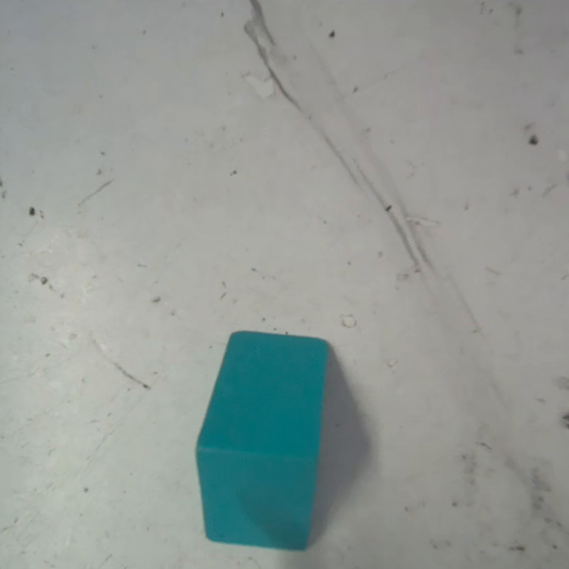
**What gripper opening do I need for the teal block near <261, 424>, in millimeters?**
Approx. 29 mm

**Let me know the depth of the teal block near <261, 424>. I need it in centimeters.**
Approx. 12.0 cm

